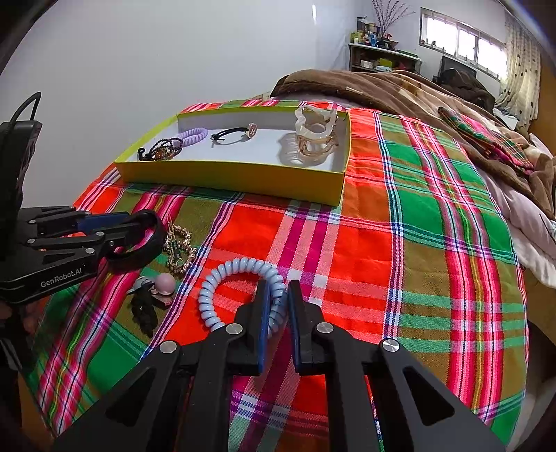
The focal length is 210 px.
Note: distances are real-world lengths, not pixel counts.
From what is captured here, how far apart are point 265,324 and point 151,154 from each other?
0.272m

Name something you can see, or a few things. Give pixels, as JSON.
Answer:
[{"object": "blue coil tie", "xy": [240, 268]}]

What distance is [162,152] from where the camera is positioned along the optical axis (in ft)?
0.833

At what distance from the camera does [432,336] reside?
98 millimetres

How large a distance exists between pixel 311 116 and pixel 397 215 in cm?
15.4

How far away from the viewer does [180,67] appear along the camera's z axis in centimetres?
67.0

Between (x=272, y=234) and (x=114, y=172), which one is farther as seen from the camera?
(x=114, y=172)

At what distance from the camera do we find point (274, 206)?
6.85 inches

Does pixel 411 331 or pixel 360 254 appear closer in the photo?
pixel 411 331

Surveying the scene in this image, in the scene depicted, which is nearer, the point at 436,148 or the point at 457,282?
the point at 457,282

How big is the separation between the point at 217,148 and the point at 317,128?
0.411 ft

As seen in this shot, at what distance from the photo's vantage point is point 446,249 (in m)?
0.134

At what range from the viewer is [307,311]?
8.7 cm

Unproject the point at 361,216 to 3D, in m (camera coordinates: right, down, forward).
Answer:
(0.067, -0.014, 0.162)

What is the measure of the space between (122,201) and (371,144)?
0.317 metres

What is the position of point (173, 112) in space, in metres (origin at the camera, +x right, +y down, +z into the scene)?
(-0.477, -0.553, 0.787)

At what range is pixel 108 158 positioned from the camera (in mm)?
645

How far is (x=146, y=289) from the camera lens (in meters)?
0.120
